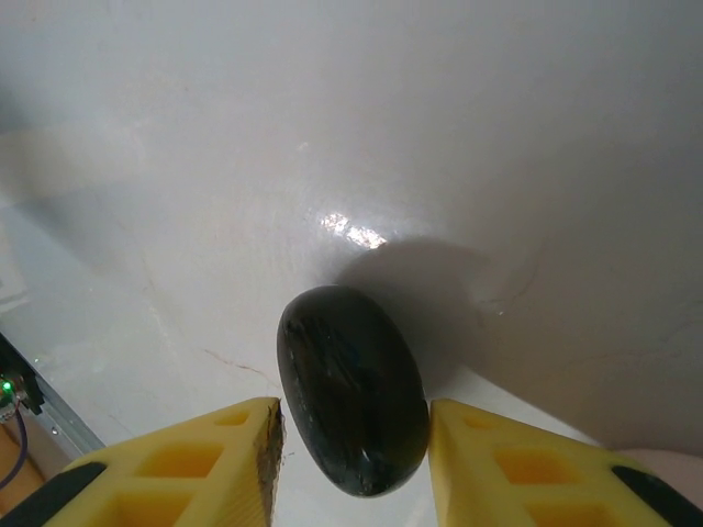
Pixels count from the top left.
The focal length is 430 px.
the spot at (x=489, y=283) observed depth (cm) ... 8.8
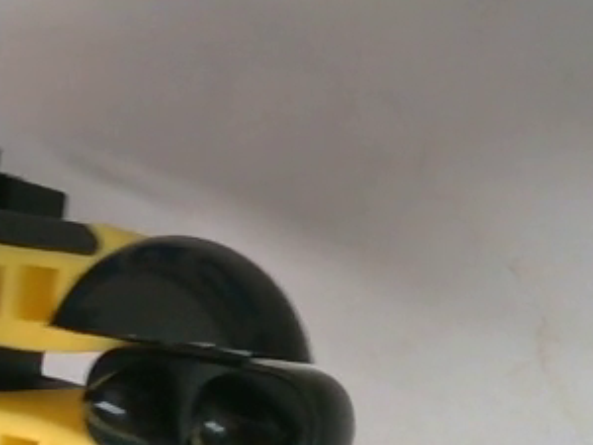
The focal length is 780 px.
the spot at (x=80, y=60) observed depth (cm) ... 39.3
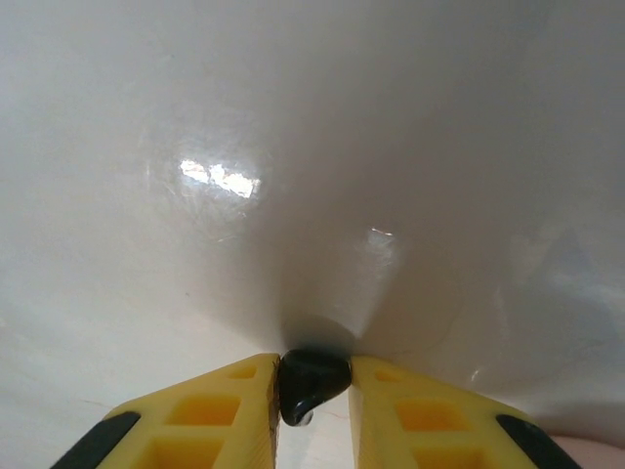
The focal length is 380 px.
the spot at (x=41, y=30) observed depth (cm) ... 5.9
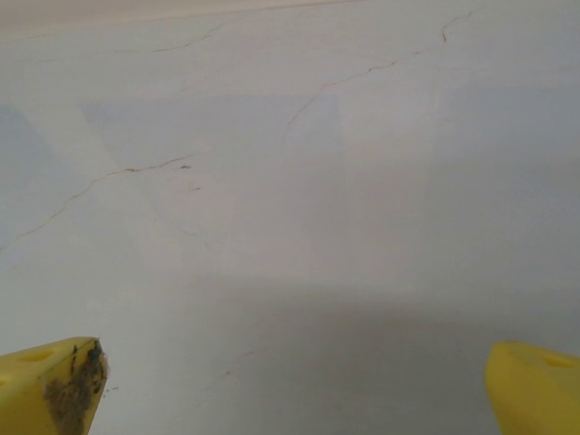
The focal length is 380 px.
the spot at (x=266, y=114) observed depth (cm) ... 27.6
